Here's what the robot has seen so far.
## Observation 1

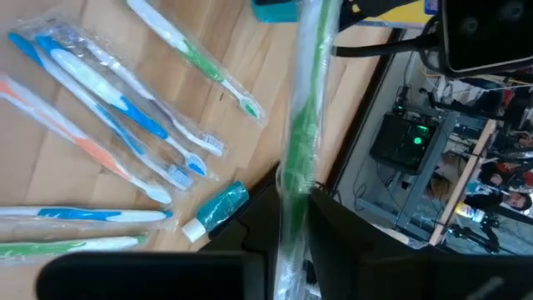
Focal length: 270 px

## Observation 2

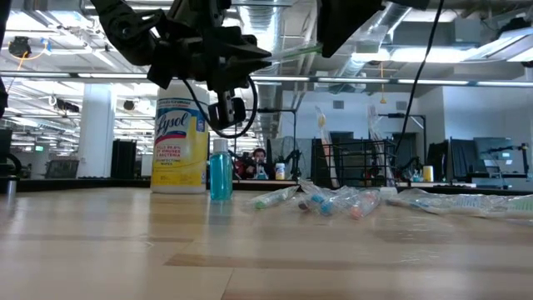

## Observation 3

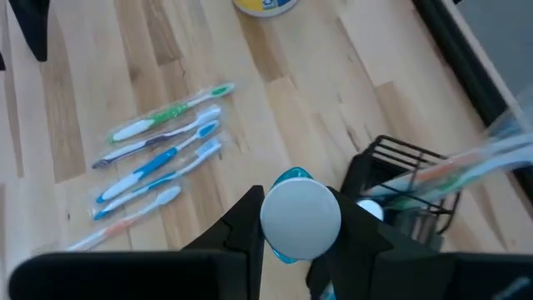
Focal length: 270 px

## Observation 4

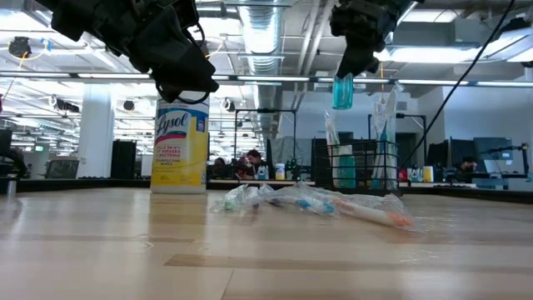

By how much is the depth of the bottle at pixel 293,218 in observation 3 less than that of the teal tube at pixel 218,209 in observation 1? 26.0 centimeters
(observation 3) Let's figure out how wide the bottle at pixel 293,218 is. 2.3 centimeters
